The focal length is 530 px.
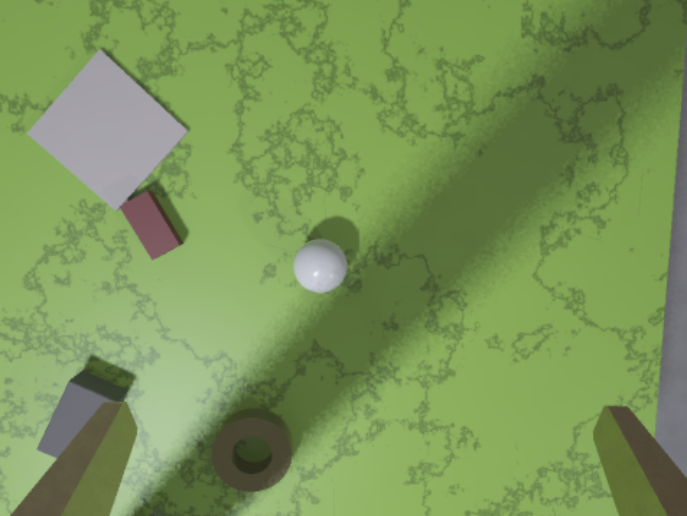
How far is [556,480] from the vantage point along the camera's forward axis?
44.8 centimetres

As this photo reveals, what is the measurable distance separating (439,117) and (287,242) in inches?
5.91

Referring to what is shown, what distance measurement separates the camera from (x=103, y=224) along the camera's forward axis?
40.3cm

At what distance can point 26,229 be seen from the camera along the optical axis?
1.313ft

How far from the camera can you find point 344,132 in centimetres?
40.5

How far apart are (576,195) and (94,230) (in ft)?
1.23

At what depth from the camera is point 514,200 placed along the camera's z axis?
41.8cm

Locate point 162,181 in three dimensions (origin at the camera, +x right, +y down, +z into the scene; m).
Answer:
(-0.135, -0.057, 0.402)

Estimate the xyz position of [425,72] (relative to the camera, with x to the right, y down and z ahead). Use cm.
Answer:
(6.2, -13.9, 40.3)

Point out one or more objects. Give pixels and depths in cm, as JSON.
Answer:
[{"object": "ball", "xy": [319, 265], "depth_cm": 37.5}, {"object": "box", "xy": [77, 409], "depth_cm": 39.2}, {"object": "tile", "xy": [107, 130], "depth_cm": 39.2}, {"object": "block", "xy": [152, 224], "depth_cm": 39.1}]

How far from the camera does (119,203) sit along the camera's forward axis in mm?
398

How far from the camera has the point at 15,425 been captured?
0.42 meters

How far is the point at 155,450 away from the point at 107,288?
0.14 meters

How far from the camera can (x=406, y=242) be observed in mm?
417

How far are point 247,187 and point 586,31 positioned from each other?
284 millimetres
